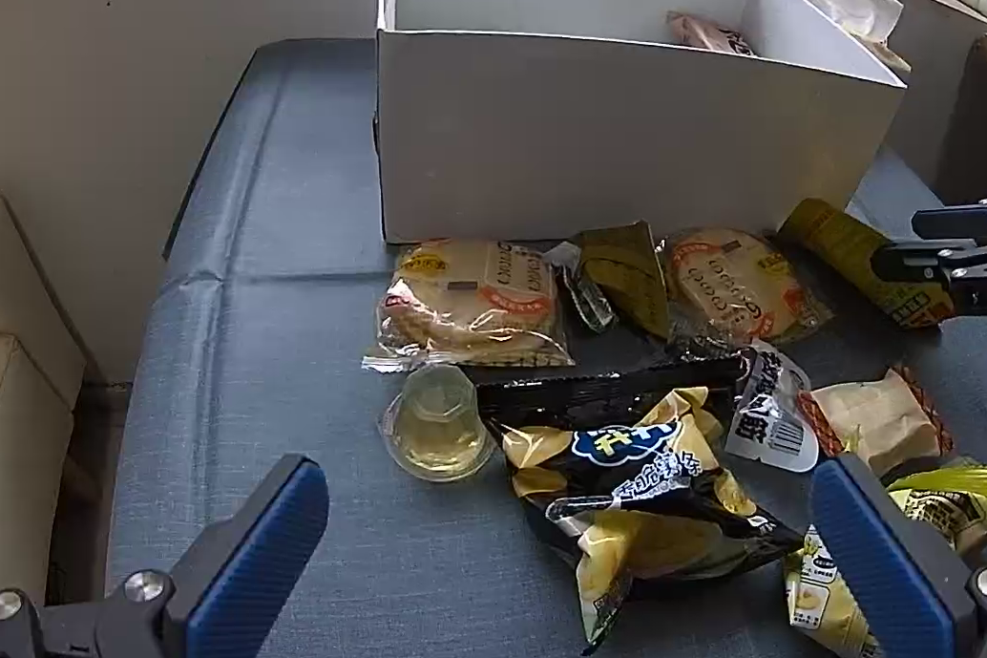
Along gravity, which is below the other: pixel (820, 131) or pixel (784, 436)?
pixel (784, 436)
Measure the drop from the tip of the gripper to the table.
10.1 centimeters
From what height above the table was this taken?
21.8 centimeters
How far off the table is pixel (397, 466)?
0.0 centimeters
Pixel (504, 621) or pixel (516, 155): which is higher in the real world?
pixel (516, 155)
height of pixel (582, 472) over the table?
3.0 centimeters
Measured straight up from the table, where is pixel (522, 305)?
2.8 centimeters
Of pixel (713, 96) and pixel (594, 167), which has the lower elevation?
pixel (594, 167)
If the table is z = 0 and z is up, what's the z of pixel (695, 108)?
9.0 centimeters
